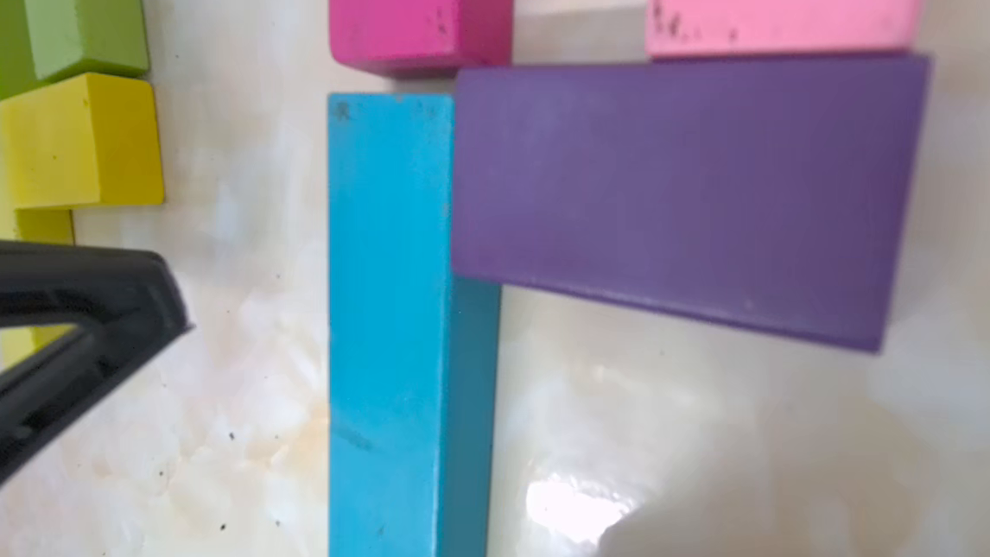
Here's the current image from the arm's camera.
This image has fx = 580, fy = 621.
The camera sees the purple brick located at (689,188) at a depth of 6.9 cm.
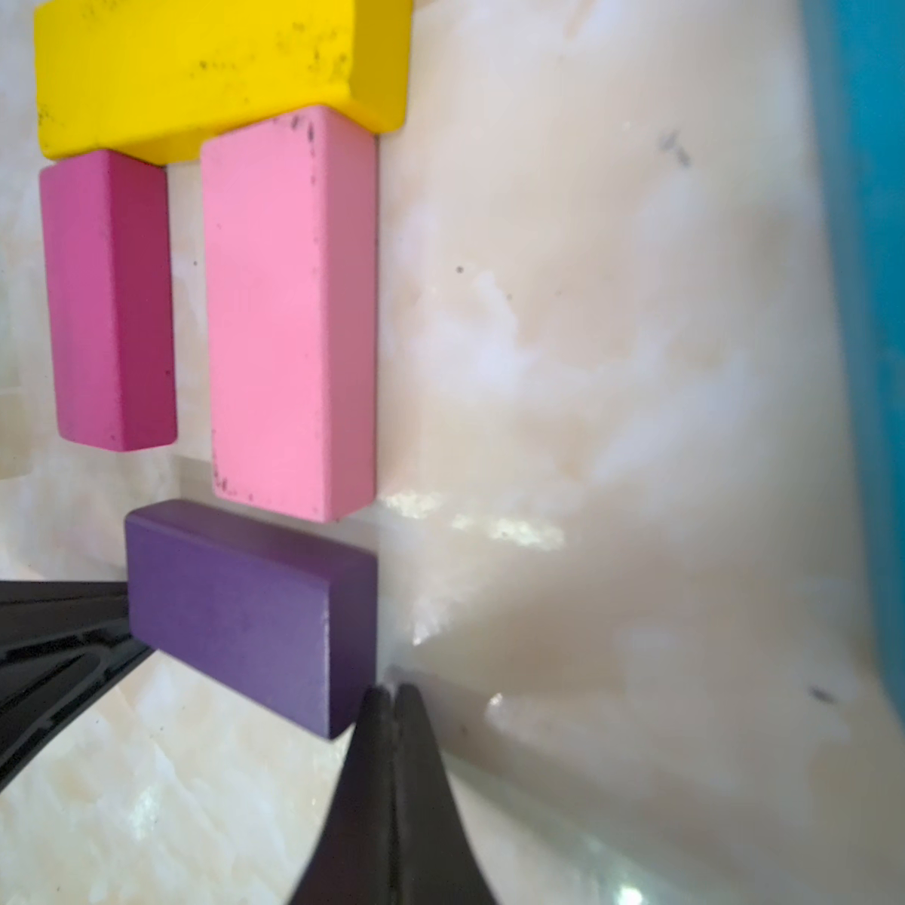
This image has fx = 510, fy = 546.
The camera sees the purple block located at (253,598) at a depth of 9.3 cm.
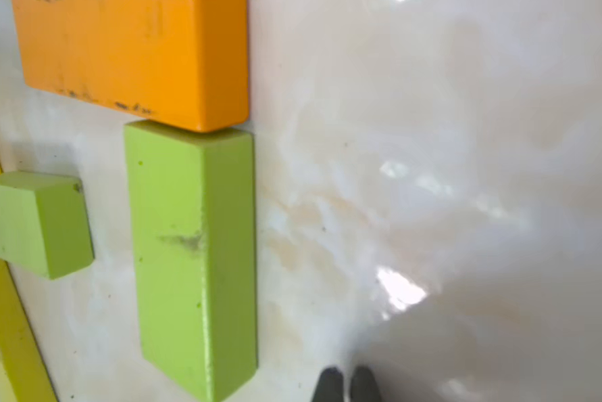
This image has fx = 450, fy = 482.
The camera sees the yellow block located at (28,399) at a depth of 20.5 cm.
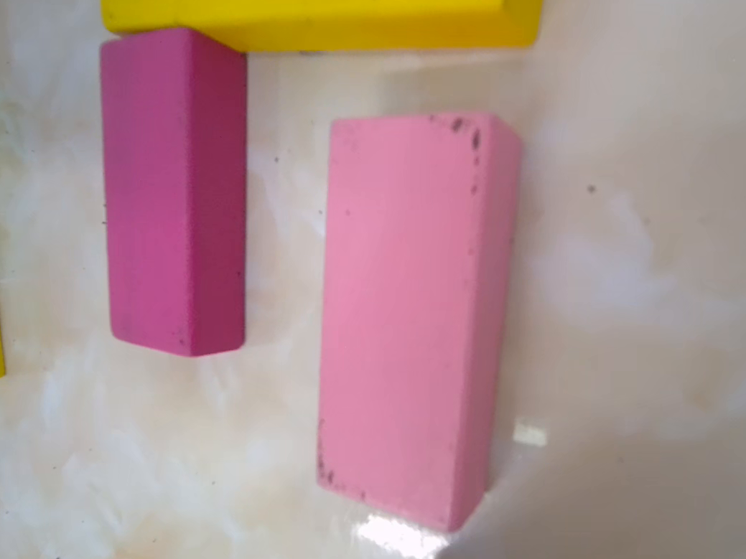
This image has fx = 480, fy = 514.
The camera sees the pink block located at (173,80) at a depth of 9.5 cm.
